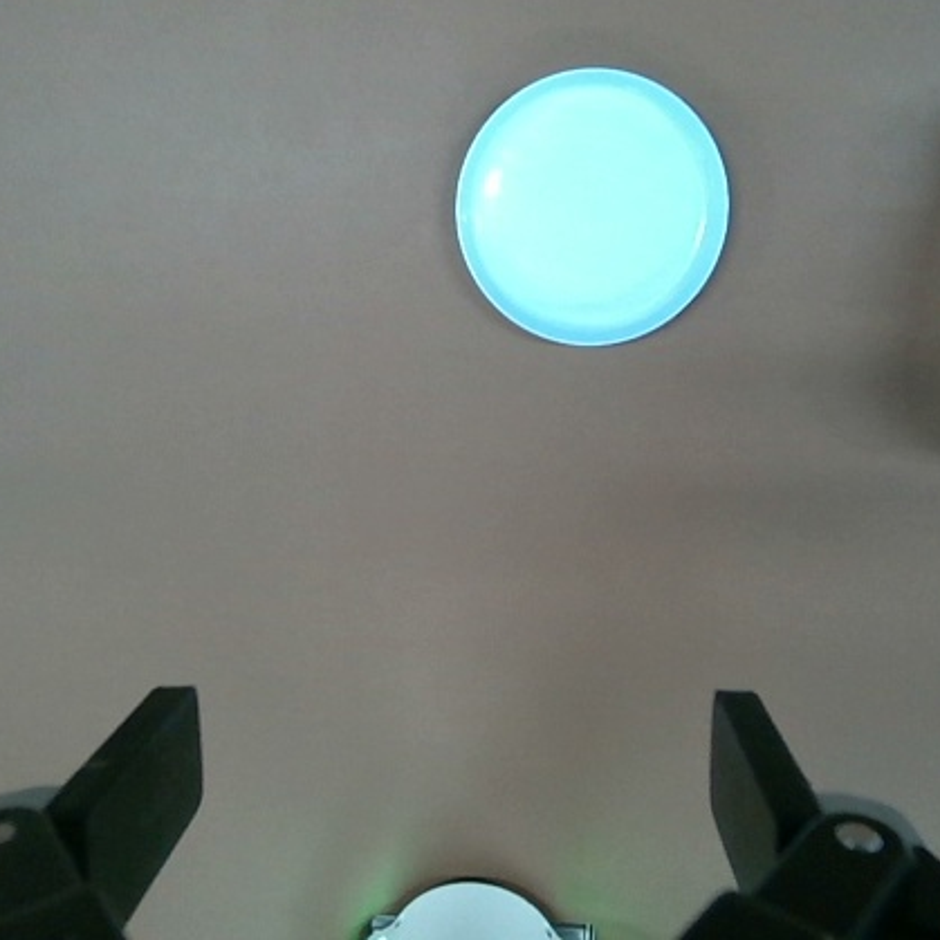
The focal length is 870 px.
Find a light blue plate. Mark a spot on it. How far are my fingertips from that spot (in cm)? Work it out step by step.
Where the fingertips would meet: at (455, 740), depth ≈ 16.4 cm
Light blue plate: at (595, 178), depth ≈ 60.1 cm
Ahead = object depth - fingertip depth = 60.1 - 16.4 = 43.7 cm
Right of the fingertips ≈ 7.0 cm
Down from the fingertips ≈ -22.3 cm
Straight-line distance = √(ahead² + right² + down²) = √(43.7² + 7.0² + (-22.3)²) = 49.6 cm
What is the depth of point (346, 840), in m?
0.72
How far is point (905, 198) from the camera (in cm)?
60.0
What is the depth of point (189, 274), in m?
0.64
